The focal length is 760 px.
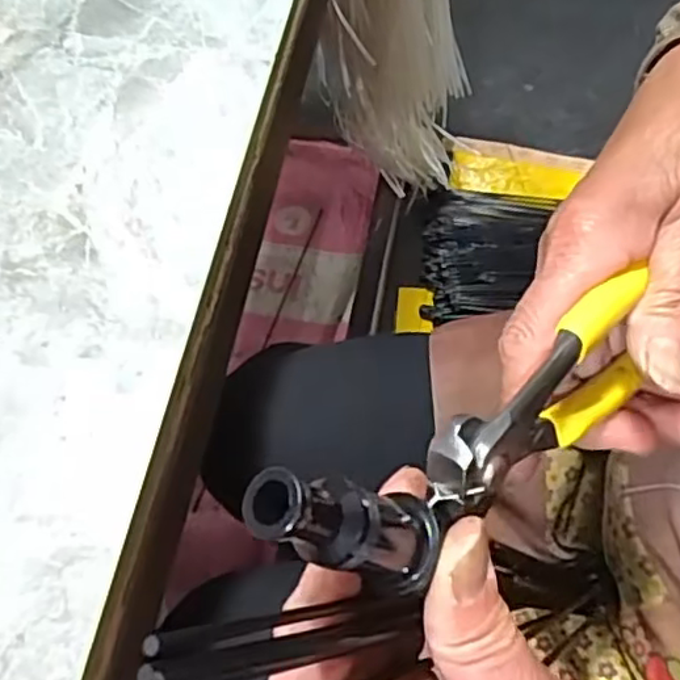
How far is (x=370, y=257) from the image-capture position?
3.746 ft

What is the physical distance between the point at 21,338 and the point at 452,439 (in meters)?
0.242

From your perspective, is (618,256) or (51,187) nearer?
(618,256)

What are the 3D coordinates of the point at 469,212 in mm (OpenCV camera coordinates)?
(228, -229, 1289)

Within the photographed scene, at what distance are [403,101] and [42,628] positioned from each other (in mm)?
913

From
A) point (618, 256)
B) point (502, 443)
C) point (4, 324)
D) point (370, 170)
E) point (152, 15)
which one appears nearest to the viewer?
point (502, 443)

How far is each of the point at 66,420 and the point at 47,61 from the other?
0.774 feet

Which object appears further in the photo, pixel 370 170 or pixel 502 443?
pixel 370 170

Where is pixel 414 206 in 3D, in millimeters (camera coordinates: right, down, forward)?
(132, -239, 1294)

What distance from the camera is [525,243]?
1.193m

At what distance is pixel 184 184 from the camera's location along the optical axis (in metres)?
0.397

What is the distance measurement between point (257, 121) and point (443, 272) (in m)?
0.815

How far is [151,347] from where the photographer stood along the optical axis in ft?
1.165

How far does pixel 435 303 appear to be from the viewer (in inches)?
47.71

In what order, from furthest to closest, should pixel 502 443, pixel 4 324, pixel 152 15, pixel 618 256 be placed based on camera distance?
1. pixel 152 15
2. pixel 4 324
3. pixel 618 256
4. pixel 502 443

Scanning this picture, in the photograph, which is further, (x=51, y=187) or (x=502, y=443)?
(x=51, y=187)

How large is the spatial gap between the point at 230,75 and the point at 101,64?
0.080m

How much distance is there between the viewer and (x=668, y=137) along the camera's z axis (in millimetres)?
249

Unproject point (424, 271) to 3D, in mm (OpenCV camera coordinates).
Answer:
(145, -122, 1256)

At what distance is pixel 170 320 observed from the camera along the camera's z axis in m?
0.360

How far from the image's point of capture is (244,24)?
444 mm

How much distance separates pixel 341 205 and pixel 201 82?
938 millimetres

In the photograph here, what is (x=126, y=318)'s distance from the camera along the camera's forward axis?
363 millimetres
